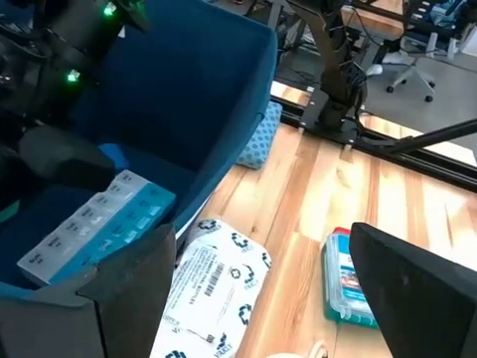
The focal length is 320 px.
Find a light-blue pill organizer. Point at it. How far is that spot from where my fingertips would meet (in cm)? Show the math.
Where the fingertips would meet: at (266, 238), depth: about 11.0 cm
Light-blue pill organizer: at (100, 224), depth: about 40.1 cm
Forward = object depth - fingertip depth = 40.1 - 11.0 = 29.1 cm
Right of the fingertips: about -18.0 cm
Down from the fingertips: about 3.4 cm
Total distance = sqrt(forward^2 + right^2 + down^2) = sqrt(29.1^2 + (-18.0)^2 + 3.4^2) = 34.4 cm
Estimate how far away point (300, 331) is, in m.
0.394
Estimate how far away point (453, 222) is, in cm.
59.5
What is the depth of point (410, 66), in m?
3.257
